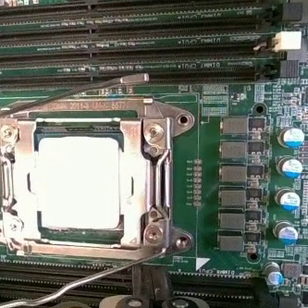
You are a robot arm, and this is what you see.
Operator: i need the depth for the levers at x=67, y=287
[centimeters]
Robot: Approximately 17.9 centimeters.
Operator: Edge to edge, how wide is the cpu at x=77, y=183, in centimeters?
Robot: Looks like 4.0 centimeters.
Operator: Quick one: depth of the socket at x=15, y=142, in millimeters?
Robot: The depth is 173 millimeters.
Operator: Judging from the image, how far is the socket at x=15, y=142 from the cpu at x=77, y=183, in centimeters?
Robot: 3.6 centimeters
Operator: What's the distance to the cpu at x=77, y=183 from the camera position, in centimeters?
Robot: About 16.7 centimeters.
